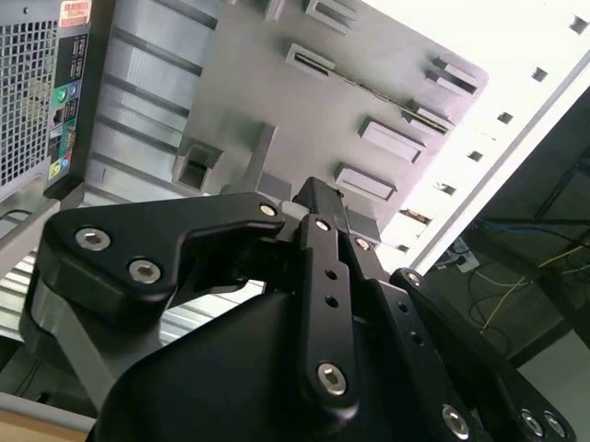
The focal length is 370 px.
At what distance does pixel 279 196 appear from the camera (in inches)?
12.85

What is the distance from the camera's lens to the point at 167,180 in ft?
1.199

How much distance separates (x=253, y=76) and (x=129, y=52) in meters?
0.105

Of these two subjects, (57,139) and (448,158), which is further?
(448,158)

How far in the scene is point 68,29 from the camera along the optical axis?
25.3 centimetres

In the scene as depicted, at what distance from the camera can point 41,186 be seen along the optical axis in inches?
12.05

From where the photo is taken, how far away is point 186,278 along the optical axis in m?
0.099

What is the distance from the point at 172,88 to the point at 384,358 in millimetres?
301

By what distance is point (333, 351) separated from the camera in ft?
0.236

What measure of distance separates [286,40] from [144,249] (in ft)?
0.841

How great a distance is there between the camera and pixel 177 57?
302 millimetres

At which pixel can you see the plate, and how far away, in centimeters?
[250, 83], 30.6 centimeters

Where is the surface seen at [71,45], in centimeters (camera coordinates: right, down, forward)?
(-16.2, -12.6, 26.4)

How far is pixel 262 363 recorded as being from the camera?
0.071 metres

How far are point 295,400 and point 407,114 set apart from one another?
0.280 meters

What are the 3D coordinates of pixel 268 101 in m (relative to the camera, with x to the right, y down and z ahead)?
(-0.021, -0.100, 0.312)

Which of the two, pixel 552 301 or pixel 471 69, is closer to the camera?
pixel 471 69

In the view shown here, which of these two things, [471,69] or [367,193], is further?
[367,193]
